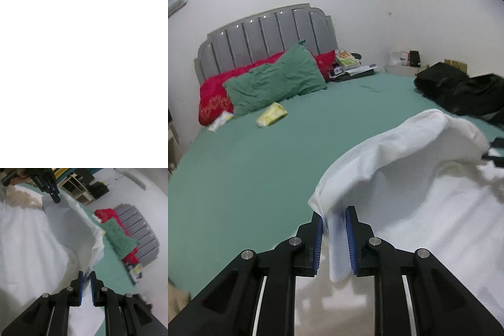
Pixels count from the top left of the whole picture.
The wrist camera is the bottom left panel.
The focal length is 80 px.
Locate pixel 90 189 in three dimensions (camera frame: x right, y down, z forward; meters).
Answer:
(0.140, -1.532, 1.491)

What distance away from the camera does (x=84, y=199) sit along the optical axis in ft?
5.396

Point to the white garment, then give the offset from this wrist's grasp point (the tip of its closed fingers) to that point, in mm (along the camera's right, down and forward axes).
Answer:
(22, 240), offset (-126, -62, -8)

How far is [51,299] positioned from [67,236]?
0.511 ft

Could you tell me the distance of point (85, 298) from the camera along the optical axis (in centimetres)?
16.5

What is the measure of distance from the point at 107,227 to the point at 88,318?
1.110 meters

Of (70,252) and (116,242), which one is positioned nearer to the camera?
(70,252)

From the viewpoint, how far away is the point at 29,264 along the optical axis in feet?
0.377

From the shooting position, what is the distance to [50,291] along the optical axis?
0.386ft

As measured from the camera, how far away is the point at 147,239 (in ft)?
4.042

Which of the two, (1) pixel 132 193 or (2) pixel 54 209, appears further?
(1) pixel 132 193

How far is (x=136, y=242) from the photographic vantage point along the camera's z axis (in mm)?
883

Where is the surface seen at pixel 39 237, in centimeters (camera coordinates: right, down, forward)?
(-10.2, -3.3, 16.1)

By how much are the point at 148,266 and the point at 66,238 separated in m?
1.857

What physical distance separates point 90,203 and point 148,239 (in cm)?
162.3

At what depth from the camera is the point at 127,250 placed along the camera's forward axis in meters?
0.871

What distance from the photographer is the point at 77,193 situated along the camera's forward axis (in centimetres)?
146.4

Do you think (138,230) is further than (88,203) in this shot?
No
